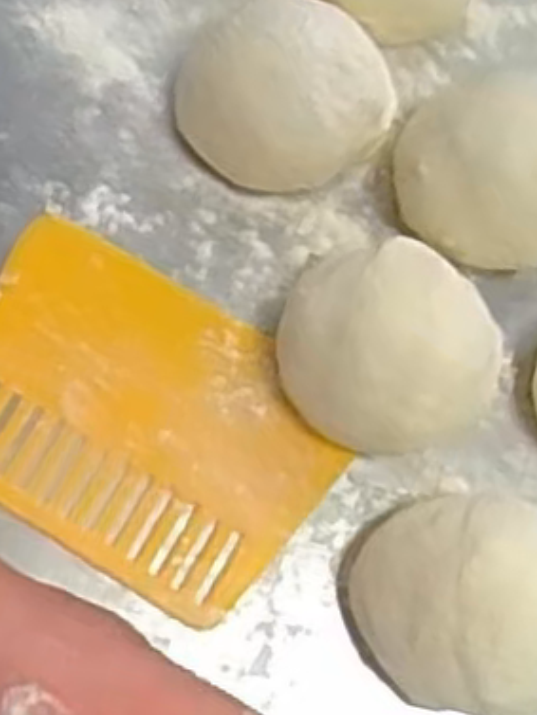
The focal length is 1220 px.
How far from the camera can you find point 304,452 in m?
0.51

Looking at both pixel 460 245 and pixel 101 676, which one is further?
pixel 460 245

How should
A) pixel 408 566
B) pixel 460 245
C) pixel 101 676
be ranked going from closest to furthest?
pixel 101 676 < pixel 408 566 < pixel 460 245

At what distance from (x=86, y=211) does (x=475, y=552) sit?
21.4cm

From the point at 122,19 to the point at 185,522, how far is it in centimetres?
23.1

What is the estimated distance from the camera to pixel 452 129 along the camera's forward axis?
49.3 centimetres

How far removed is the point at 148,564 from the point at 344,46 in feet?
0.72

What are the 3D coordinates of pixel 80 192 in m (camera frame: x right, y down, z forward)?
(-0.082, -0.072, 0.524)

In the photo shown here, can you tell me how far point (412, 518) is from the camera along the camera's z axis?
0.47m

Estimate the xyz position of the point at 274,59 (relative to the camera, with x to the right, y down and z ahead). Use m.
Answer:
(0.002, -0.120, 0.489)

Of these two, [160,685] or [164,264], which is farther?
[164,264]

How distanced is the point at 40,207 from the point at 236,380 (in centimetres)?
11.3

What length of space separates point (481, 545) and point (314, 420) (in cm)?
8.5

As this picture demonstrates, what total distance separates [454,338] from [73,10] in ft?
0.76

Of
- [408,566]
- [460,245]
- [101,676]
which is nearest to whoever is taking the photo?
[101,676]

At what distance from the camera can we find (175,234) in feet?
1.73

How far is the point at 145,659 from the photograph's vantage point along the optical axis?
34.0 cm

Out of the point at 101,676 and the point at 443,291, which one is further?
the point at 443,291

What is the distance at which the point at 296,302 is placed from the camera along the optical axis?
1.595 ft

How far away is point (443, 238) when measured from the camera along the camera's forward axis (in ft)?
1.67

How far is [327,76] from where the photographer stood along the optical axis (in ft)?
1.61

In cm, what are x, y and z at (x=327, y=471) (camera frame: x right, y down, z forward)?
(2.3, 4.6, 50.5)

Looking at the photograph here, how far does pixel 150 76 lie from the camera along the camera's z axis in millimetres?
541
